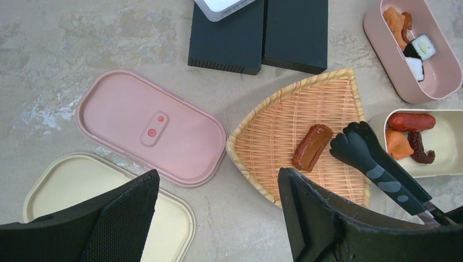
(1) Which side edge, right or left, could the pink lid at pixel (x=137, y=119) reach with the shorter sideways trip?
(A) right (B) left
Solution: (B)
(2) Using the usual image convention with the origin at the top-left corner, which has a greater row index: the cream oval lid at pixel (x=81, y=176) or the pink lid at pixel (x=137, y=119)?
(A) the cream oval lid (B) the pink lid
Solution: (A)
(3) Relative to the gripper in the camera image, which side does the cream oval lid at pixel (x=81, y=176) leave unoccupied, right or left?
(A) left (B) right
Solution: (B)
